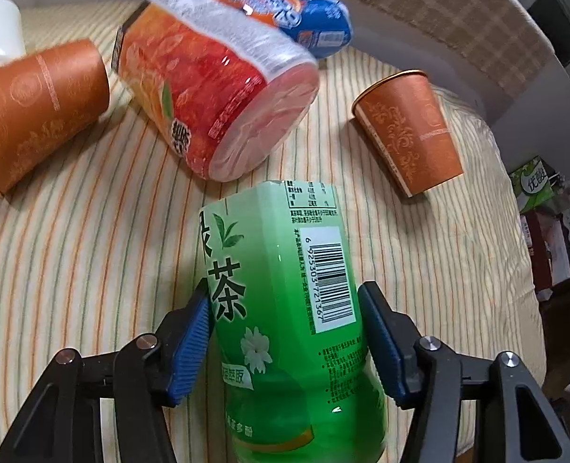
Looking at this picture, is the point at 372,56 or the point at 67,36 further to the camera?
the point at 372,56

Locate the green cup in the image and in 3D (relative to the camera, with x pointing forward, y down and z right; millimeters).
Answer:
[285,314], at (86, 25, 0)

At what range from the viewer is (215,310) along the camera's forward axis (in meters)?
0.099

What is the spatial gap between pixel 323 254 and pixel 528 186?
737 millimetres

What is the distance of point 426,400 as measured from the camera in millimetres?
56

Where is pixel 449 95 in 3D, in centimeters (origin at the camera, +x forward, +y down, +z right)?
(31.8, -18.3, 22.5)

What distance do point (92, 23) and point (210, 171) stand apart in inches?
8.63

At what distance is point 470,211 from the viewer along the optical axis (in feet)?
0.799

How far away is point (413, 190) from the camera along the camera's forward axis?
0.193 metres

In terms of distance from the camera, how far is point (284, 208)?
0.093 metres

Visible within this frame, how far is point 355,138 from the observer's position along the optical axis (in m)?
0.221

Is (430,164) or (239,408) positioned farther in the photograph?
(430,164)

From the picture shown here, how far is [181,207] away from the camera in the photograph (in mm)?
151

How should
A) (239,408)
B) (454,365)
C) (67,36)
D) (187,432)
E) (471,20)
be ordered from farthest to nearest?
1. (471,20)
2. (67,36)
3. (187,432)
4. (239,408)
5. (454,365)

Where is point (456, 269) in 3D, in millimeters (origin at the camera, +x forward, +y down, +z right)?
(214, 34, 144)

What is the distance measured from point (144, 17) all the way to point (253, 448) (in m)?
0.192

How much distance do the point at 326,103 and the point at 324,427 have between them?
226mm

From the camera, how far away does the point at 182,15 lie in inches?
3.98
